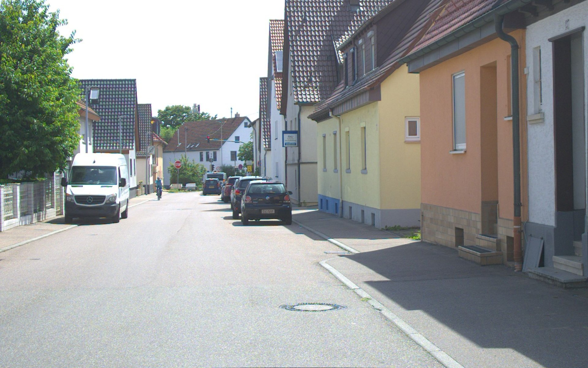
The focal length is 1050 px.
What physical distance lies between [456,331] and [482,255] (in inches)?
261

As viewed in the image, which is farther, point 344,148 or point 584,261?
point 344,148

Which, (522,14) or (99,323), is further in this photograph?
(522,14)

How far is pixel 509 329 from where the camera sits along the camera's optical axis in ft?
33.6

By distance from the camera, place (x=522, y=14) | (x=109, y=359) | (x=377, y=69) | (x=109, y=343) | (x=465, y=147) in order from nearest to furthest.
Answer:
(x=109, y=359), (x=109, y=343), (x=522, y=14), (x=465, y=147), (x=377, y=69)

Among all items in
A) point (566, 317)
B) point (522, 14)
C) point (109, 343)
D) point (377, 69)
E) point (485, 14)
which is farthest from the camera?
point (377, 69)

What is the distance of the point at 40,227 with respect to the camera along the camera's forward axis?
33.3m

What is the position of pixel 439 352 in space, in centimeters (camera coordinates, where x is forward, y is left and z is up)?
(913, -128, -149)

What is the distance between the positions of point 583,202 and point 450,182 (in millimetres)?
6626

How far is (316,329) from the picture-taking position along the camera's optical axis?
34.5ft

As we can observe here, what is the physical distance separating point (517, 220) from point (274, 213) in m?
18.6

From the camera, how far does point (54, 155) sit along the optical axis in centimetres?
3676

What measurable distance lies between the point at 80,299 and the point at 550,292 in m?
5.82

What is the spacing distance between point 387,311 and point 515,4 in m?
5.29

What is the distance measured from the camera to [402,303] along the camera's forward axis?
12.3 metres

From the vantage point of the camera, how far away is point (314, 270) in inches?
674

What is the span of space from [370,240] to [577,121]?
33.7ft

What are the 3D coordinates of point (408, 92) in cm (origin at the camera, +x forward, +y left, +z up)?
(2800, -312, 233)

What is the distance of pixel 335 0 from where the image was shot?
5507 centimetres

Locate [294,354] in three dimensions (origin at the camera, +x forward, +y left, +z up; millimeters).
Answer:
(9009, -17, -1483)

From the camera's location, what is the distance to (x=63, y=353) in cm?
904

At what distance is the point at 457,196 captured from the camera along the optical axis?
19.9 metres
